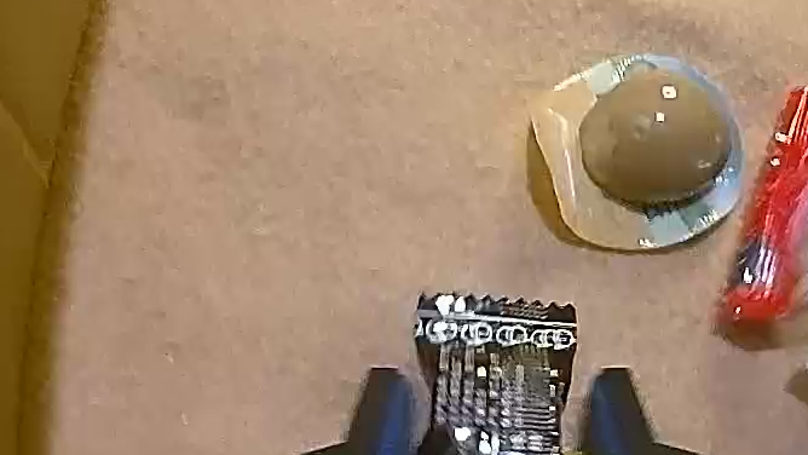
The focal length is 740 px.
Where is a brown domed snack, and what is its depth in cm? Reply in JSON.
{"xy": [651, 134], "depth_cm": 13.9}
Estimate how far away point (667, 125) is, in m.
0.140
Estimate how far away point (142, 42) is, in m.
0.140
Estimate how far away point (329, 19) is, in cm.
14.9
